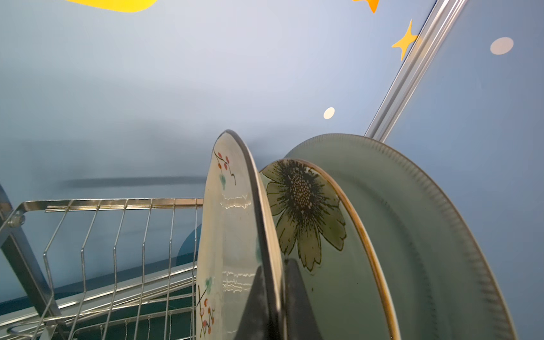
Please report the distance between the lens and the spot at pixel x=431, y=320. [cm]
11.1 cm.

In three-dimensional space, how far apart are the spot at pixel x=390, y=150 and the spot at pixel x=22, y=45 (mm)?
319 mm.

